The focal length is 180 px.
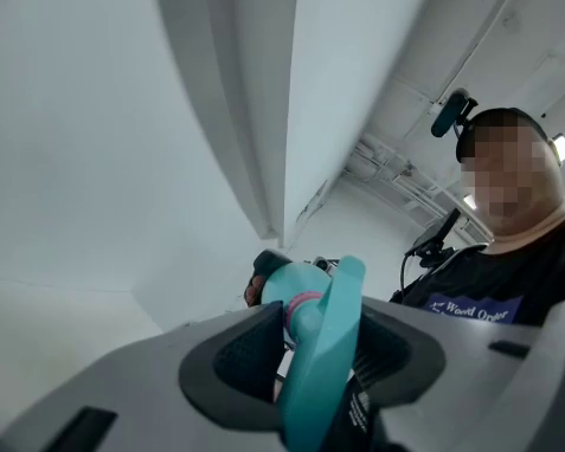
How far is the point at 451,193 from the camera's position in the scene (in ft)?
5.460

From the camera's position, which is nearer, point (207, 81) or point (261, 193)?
point (207, 81)

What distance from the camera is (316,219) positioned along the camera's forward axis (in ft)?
8.210

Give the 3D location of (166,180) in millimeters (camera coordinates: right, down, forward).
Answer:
(-290, -106, 404)

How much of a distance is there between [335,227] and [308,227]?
15.69 inches

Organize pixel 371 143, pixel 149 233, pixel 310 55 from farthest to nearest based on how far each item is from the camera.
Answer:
pixel 371 143 > pixel 149 233 > pixel 310 55

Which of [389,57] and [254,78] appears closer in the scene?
[254,78]

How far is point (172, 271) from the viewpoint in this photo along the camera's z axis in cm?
69.9

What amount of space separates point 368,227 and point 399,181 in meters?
0.817

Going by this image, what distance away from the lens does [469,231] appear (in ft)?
5.177

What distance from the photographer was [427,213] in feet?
7.686

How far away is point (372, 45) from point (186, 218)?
36.23 inches

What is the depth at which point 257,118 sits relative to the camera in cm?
45.9

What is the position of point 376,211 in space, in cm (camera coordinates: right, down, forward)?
(146.7, -21.5, 256.8)

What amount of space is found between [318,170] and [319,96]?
68.6 cm

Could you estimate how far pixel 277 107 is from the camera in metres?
0.367

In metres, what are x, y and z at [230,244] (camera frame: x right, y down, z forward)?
(-0.311, 0.111, 1.067)

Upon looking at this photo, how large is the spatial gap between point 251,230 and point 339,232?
5.185ft

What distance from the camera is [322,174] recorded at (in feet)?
4.358

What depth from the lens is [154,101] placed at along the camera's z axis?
249 mm

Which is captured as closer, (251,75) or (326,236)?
(251,75)

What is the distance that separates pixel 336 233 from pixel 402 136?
1515 millimetres

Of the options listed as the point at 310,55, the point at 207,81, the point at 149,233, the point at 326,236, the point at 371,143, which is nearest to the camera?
the point at 310,55
